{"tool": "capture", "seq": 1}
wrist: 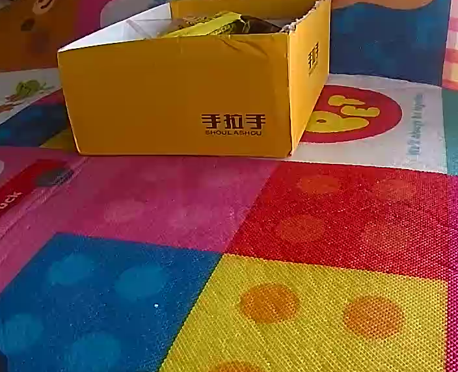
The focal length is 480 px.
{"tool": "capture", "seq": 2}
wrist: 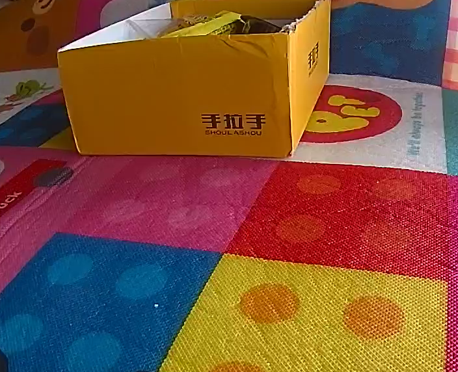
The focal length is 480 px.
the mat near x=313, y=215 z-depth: 23.8 cm.
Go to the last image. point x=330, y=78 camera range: 44.2 cm.
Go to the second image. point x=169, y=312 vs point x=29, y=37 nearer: Point x=169, y=312.
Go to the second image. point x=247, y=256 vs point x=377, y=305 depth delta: 3.7 cm.
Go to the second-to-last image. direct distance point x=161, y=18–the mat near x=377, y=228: 31.6 cm.
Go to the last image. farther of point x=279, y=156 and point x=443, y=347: Point x=279, y=156.
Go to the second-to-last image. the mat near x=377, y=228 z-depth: 22.2 cm.
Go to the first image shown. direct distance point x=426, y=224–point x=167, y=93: 17.1 cm.
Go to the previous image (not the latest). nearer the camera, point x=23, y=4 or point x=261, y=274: Point x=261, y=274.
